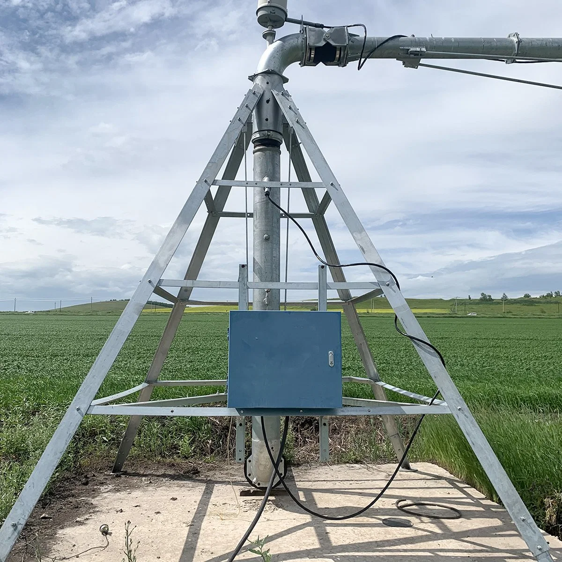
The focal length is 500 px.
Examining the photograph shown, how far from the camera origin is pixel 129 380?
8.70 m

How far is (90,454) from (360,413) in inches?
117

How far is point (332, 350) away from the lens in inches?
108

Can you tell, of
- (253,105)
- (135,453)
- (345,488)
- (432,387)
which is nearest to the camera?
(253,105)

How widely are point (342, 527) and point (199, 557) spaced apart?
3.09ft

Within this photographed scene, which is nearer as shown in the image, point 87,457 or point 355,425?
point 87,457

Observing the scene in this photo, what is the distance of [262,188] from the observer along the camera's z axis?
3.50 meters

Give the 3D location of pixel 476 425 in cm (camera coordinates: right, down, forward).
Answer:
(107, 79, 277)

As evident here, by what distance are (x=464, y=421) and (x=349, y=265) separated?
1071 millimetres

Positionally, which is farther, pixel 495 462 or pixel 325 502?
pixel 325 502

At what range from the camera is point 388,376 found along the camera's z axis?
33.5ft

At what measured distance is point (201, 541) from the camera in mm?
2977

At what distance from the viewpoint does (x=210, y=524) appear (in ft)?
10.6

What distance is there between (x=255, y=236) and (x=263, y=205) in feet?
0.74

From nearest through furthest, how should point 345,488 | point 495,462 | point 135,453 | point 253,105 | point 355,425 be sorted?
point 495,462, point 253,105, point 345,488, point 135,453, point 355,425

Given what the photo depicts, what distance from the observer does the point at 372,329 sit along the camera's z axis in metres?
33.7

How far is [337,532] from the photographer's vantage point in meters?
3.12

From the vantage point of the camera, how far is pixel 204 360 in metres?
15.0

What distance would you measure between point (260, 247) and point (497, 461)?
76.9 inches

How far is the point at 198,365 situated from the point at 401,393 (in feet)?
35.3

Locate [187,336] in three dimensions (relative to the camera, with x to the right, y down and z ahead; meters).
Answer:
(-4.79, 2.87, 25.89)

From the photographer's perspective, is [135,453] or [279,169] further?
[135,453]

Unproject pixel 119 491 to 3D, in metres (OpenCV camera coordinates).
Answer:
(-1.24, 1.61, 3.87)
